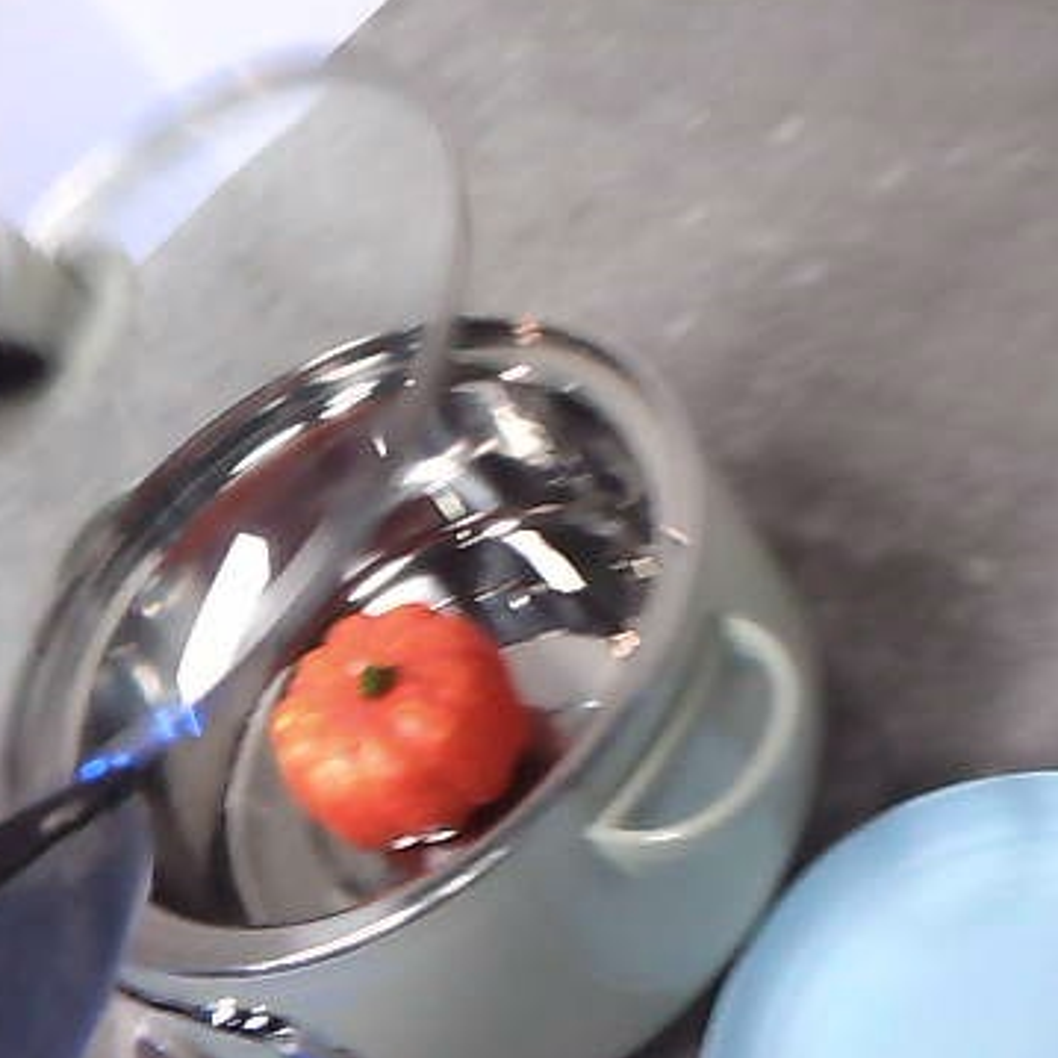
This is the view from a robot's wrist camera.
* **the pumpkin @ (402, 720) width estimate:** 7.8 cm.
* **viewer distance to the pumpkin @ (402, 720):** 40.0 cm.
